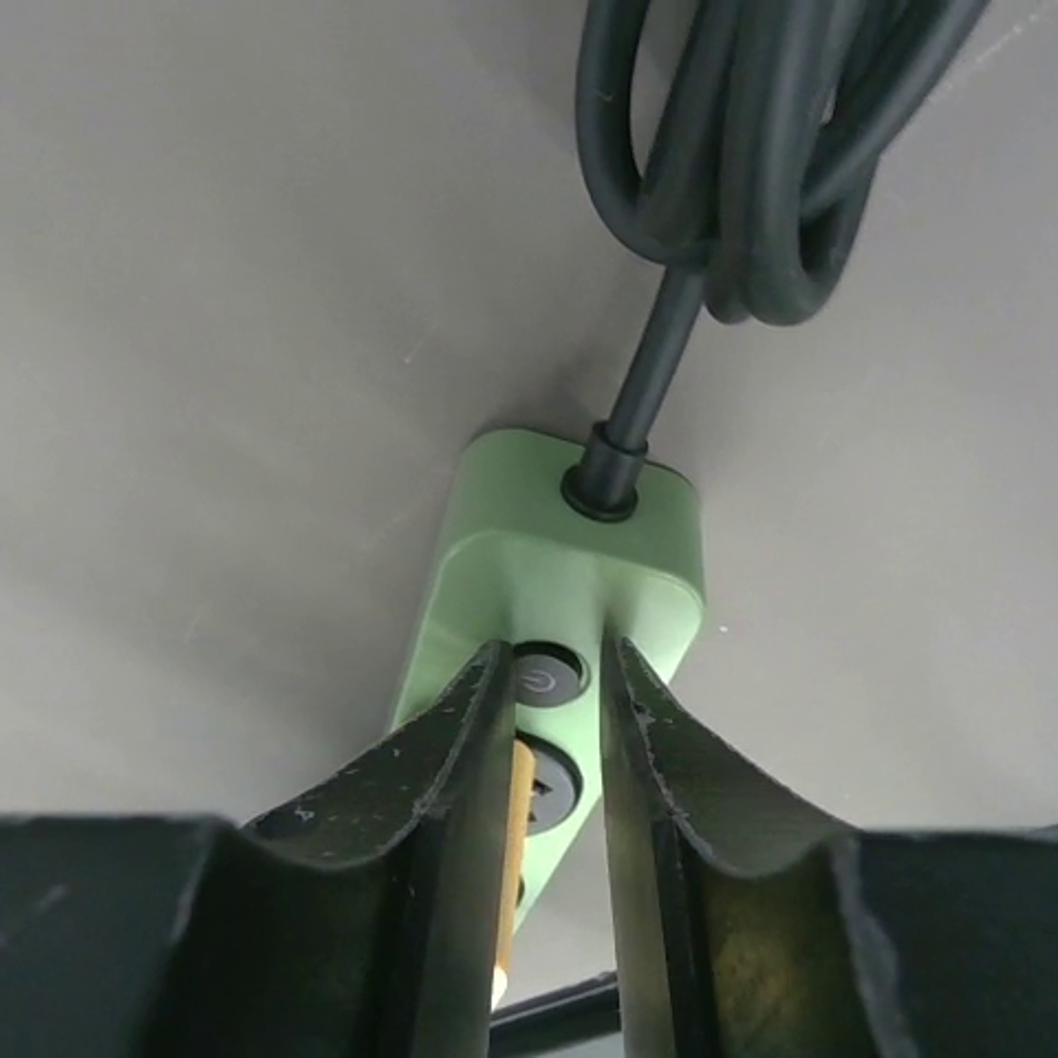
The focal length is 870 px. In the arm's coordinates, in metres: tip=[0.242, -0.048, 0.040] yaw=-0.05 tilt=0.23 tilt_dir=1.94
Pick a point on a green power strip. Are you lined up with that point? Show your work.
Green power strip: at (530, 574)
Spot straight below the gripper: (555, 653)
Error right in the image ≈ -0.004 m
Error up in the image ≈ 0.016 m
Image right, in the arm's axes = (cos(yaw), sin(yaw)) = (cos(-0.05), sin(-0.05)) = (0.999, -0.050)
Image up, in the arm's axes = (-sin(yaw), cos(yaw)) = (0.050, 0.999)
Move = error right × image right + error up × image up = -0.004 × (0.999, -0.050) + 0.016 × (0.050, 0.999) = (-0.003, 0.016) m
New position = tip + move = (0.242, -0.048) + (-0.003, 0.016) = (0.239, -0.032) m
Length of the move = √((-0.003)² + 0.016²) = 0.016 m
Lined up (within 0.02 m)? 0.016 < 0.02, so yes
